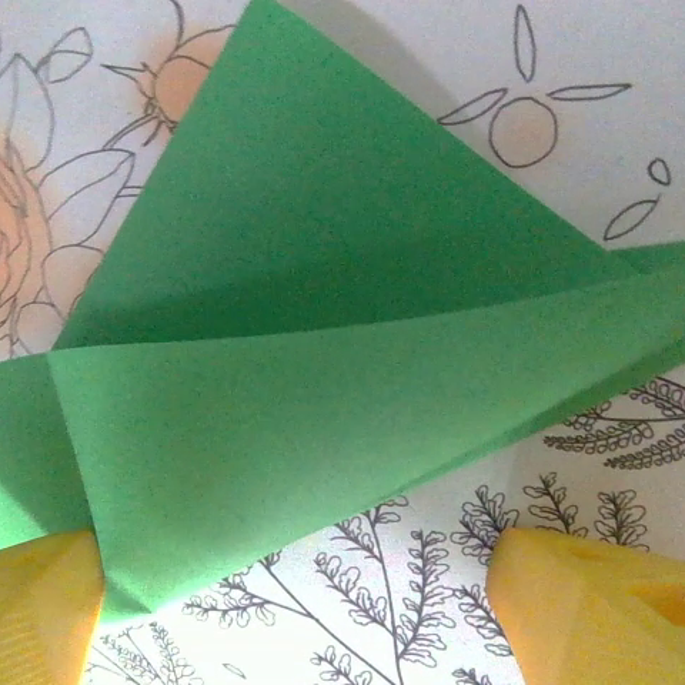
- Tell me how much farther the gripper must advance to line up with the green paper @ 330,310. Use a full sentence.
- The axial distance from the jaws to the green paper @ 330,310 is 0.8cm.
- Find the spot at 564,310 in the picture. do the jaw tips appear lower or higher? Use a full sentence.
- The jaw tips are lower in the picture.
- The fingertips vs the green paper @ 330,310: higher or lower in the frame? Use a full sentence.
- The fingertips are lower in the frame.
